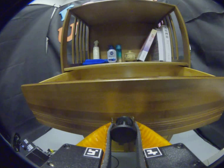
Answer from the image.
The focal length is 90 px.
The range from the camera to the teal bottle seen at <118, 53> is 0.622 meters.
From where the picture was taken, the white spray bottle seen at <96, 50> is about 0.610 meters away.
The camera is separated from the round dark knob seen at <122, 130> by 0.102 meters.
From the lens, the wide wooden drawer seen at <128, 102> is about 0.136 meters away.
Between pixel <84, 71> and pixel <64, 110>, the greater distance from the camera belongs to pixel <84, 71>.
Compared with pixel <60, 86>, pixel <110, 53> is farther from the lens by 0.465 meters.
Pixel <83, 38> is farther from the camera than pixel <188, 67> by 0.269 meters.
